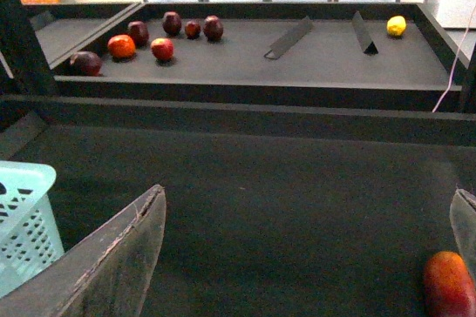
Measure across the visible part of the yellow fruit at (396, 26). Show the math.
Actual size ≈ 8.0 cm
Endpoints: (396, 16), (396, 37)
Size in pixels = 37 − 16 = 21 px
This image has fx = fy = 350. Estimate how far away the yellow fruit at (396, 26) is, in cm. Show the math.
Distance from the camera = focal length × actual size / size in pixels = 350 × 8.0 / 21 = 133.3 cm
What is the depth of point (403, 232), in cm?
58.1
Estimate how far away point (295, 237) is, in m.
0.580
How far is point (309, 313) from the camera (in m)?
0.472
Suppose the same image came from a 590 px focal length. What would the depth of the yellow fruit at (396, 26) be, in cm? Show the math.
Distance from the camera = focal length × actual size / size in pixels = 590 × 8.0 / 21 = 224.8 cm
